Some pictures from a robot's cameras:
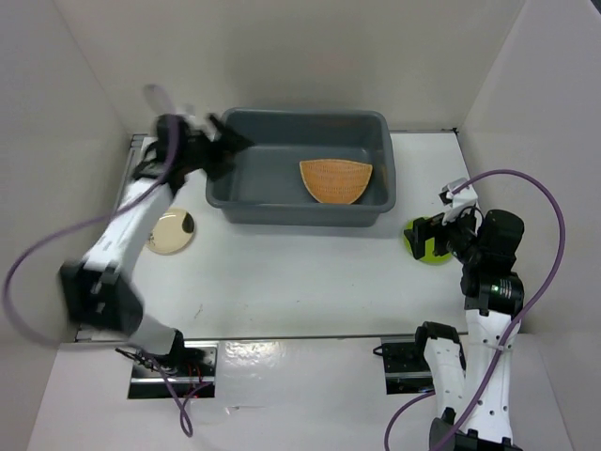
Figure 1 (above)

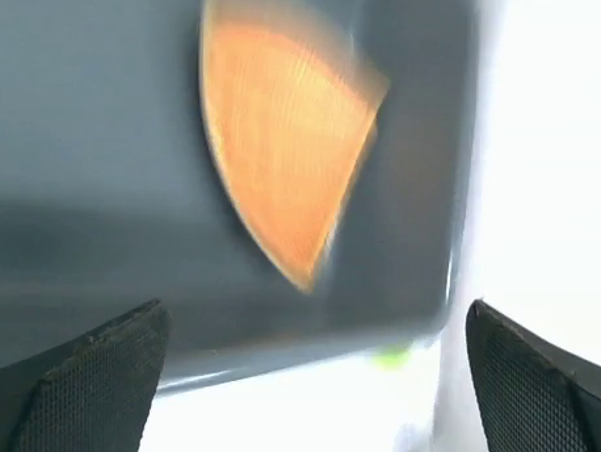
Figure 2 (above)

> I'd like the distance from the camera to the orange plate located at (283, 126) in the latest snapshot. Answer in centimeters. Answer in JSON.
{"estimate_cm": 50.8}
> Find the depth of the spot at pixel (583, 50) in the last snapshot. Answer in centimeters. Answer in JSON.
{"estimate_cm": 76.5}
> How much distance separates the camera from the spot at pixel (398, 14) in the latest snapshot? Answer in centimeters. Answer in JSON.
{"estimate_cm": 52.9}
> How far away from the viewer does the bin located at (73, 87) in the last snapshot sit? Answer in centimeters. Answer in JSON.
{"estimate_cm": 37.0}
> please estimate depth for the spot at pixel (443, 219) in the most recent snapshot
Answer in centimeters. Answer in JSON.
{"estimate_cm": 53.8}
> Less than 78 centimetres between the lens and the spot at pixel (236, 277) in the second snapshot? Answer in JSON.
{"estimate": true}
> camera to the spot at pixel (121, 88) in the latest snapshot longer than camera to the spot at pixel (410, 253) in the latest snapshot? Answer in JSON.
{"estimate": false}
